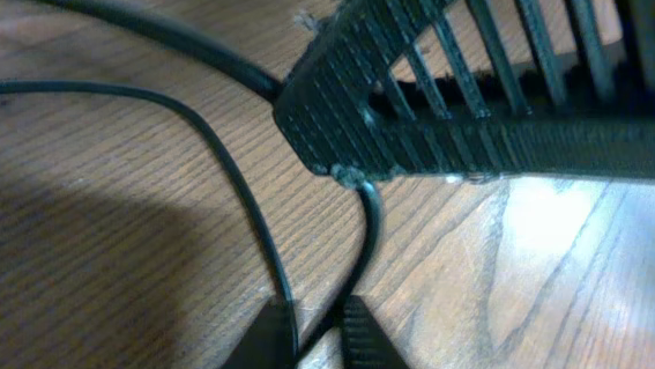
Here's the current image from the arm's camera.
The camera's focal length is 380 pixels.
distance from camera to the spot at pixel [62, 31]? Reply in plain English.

Depth: 139 millimetres.

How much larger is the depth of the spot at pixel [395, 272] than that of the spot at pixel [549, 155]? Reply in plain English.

Looks like 122 millimetres.

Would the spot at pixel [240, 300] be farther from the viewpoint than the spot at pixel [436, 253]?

Nope.

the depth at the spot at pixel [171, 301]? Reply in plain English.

Its depth is about 128 millimetres.

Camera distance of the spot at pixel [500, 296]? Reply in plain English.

Close to 202 millimetres.

